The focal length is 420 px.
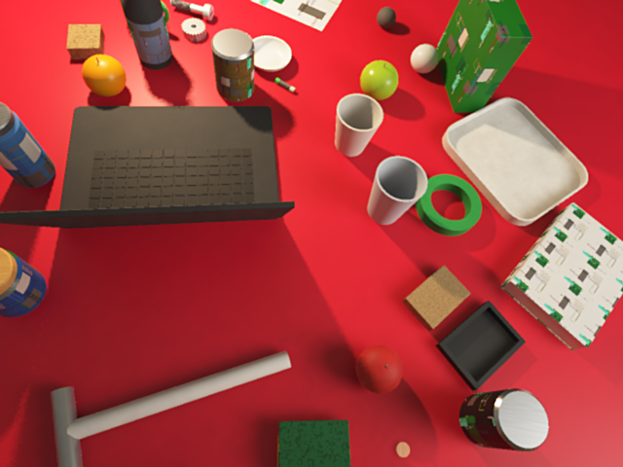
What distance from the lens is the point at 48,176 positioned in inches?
27.26

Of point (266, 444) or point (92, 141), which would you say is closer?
point (266, 444)

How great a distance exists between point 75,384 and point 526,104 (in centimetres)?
98.5

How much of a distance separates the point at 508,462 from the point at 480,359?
146mm

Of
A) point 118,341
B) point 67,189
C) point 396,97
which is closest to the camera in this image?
point 118,341

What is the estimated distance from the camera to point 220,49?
28.49 inches

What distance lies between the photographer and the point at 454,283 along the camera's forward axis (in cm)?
69.4

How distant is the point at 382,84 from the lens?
0.808 metres

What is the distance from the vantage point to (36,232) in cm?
66.8

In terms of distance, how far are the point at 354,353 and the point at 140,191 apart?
1.431 ft

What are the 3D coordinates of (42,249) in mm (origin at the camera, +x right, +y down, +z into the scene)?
(-415, 25, 658)

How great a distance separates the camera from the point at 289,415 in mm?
602

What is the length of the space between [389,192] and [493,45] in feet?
1.011

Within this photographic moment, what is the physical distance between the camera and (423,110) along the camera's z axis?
86.8cm

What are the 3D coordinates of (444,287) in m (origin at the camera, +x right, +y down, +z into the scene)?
(0.219, 0.088, 0.689)

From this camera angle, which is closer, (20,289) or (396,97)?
(20,289)

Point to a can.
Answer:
[234,64]

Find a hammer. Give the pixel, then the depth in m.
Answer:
(144, 406), 0.563 m

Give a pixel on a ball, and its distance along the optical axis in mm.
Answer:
(386, 17), 919 mm

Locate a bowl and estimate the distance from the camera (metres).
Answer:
(271,53), 0.876 metres

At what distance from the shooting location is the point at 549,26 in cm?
102.9
